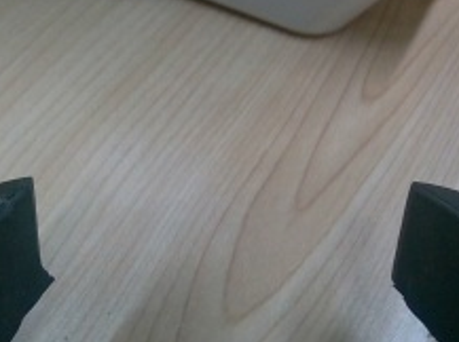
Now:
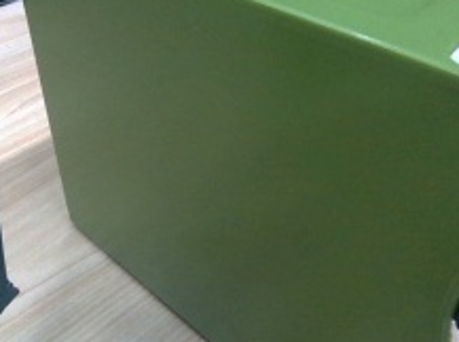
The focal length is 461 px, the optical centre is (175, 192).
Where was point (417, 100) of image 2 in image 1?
out of view
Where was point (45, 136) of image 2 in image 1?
out of view
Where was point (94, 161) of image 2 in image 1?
out of view
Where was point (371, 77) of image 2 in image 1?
out of view
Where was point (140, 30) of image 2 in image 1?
out of view
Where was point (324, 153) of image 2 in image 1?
out of view
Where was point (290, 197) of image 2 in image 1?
out of view
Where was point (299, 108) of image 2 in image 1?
out of view
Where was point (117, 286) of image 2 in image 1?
out of view
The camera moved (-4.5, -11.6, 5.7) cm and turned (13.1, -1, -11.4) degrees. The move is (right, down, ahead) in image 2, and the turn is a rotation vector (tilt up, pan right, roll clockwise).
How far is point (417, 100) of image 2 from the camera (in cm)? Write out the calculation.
Same point in image 1: out of view, so can't triangulate
Depth by eye ≈ 7.0 cm
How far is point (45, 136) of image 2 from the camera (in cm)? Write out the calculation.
Same point in image 1: out of view, so can't triangulate
Depth by eye ≈ 26.1 cm
